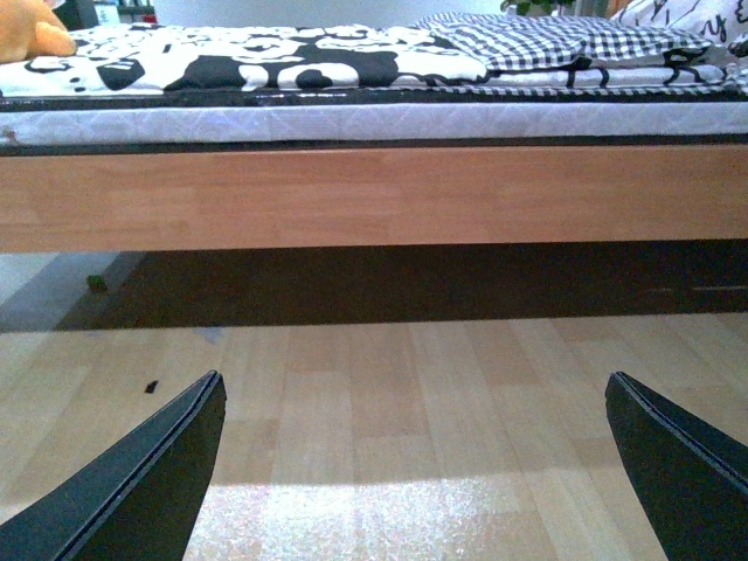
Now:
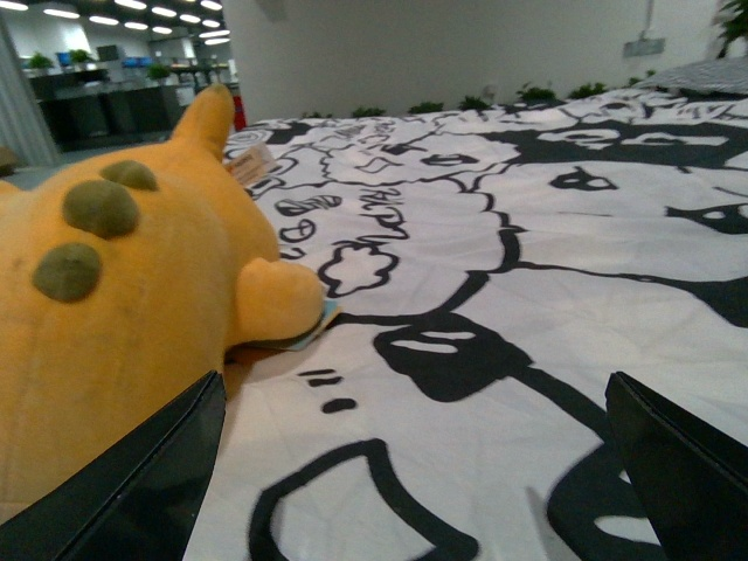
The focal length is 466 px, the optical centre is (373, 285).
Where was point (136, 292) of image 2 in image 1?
out of view
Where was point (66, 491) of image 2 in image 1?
on the gripper
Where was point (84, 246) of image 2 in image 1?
out of view
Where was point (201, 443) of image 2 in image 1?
on the gripper
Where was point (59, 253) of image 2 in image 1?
out of view
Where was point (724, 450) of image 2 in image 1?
on the gripper
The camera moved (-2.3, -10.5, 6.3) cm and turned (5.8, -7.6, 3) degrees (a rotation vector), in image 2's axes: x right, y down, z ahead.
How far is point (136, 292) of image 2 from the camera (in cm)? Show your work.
Match in image 1: out of view, so can't triangulate
Depth ≈ 15.8 cm
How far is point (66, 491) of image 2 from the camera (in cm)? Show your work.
Match in image 1: it moves with the camera, so can't triangulate
Depth ≈ 6.5 cm
